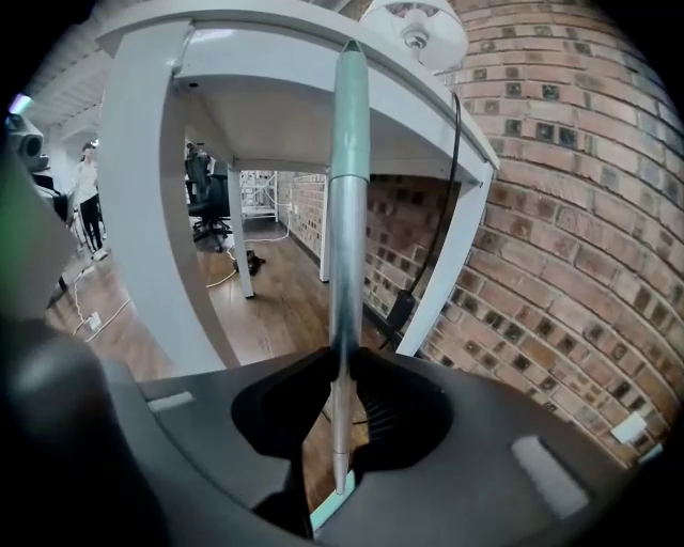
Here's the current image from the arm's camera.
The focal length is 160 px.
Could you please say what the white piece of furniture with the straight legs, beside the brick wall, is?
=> A white table
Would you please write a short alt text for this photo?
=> A fisheye view of a gripper holding a silver and mint-green pen-like object in front of a white table by a brick wall.
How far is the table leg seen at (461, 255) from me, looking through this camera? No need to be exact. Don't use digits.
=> Three hundred twenty-eight millimetres.
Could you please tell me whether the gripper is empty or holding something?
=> The gripper is holding something between its black fingers.
